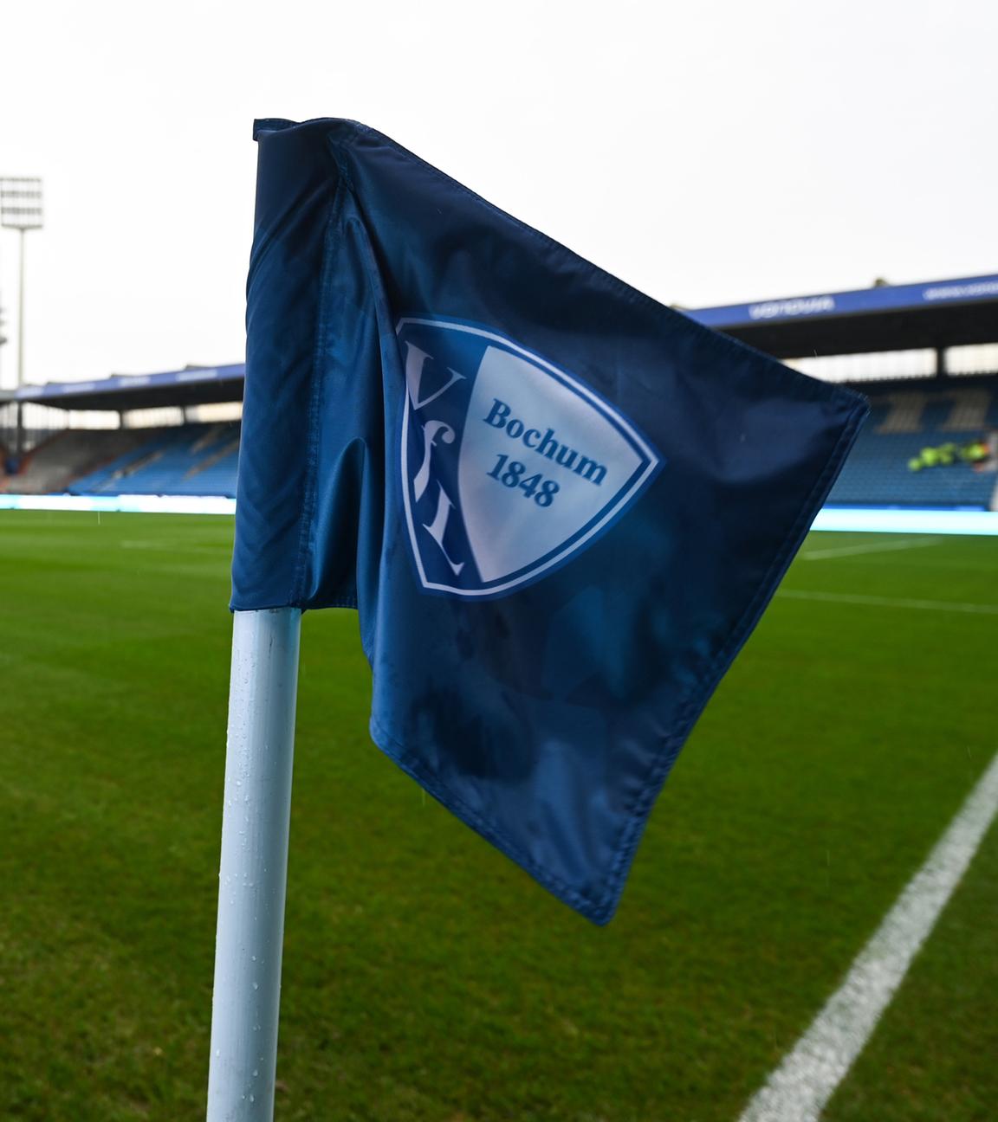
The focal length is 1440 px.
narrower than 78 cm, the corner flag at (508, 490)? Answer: Yes.
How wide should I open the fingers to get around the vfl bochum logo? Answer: 20.5 cm
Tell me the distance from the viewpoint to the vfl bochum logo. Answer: Roughly 108.9 cm from the viewpoint.
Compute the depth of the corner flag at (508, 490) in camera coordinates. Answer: The corner flag at (508, 490) sits about 108.9 cm away.
